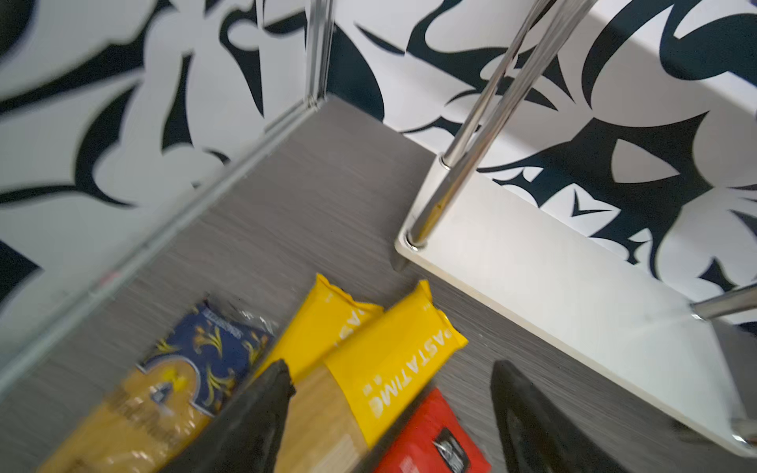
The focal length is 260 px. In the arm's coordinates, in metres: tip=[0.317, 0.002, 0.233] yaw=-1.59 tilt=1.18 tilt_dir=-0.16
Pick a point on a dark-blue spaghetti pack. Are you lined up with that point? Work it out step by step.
Dark-blue spaghetti pack: pixel (205, 352)
Spot straight below the gripper: (320, 422)
Error right in the picture ~ -0.106 m
Error up in the picture ~ 0.047 m
Picture right, in the arm's axes = (cos(yaw), sin(yaw)) = (cos(-1.59), sin(-1.59)) = (-0.019, -1.000)
Picture up, in the arm's axes = (-sin(yaw), cos(yaw)) = (1.000, -0.019)
Move = error right * picture right + error up * picture up = -0.106 * (-0.019, -1.000) + 0.047 * (1.000, -0.019) = (0.049, 0.105) m
New position = tip + move = (0.317, 0.002) + (0.049, 0.105) = (0.366, 0.107) m
Distance to move = sqrt(0.049**2 + 0.105**2) = 0.116 m
Lined up (within 0.02 m)? 0.116 >= 0.02, so no
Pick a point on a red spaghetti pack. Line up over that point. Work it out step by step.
Red spaghetti pack: pixel (434, 434)
Spot straight below the gripper: (320, 422)
Error right in the picture ~ 0.110 m
Error up in the picture ~ -0.006 m
Picture right, in the arm's axes = (cos(yaw), sin(yaw)) = (cos(-1.59), sin(-1.59)) = (-0.019, -1.000)
Picture up, in the arm's axes = (-sin(yaw), cos(yaw)) = (1.000, -0.019)
Move = error right * picture right + error up * picture up = 0.110 * (-0.019, -1.000) + (-0.006) * (1.000, -0.019) = (-0.008, -0.110) m
New position = tip + move = (0.317, 0.002) + (-0.008, -0.110) = (0.309, -0.108) m
Distance to move = sqrt((-0.008)**2 + (-0.110)**2) = 0.110 m
Lined up already (within 0.02 m)? 0.110 >= 0.02, so no
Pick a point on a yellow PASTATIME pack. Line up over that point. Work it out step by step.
Yellow PASTATIME pack: pixel (393, 360)
Spot straight below the gripper: (320, 422)
Error right in the picture ~ 0.068 m
Error up in the picture ~ 0.051 m
Picture right, in the arm's axes = (cos(yaw), sin(yaw)) = (cos(-1.59), sin(-1.59)) = (-0.019, -1.000)
Picture up, in the arm's axes = (-sin(yaw), cos(yaw)) = (1.000, -0.019)
Move = error right * picture right + error up * picture up = 0.068 * (-0.019, -1.000) + 0.051 * (1.000, -0.019) = (0.050, -0.069) m
New position = tip + move = (0.317, 0.002) + (0.050, -0.069) = (0.367, -0.067) m
Distance to move = sqrt(0.050**2 + (-0.069)**2) = 0.085 m
Lined up already (within 0.02 m)? 0.085 >= 0.02, so no
